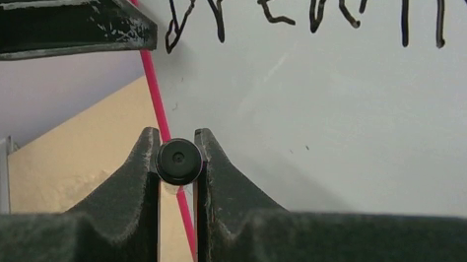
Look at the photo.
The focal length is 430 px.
Question: I'd like to know the width of the small black cap. Use meters. Just the number.
Answer: 0.011

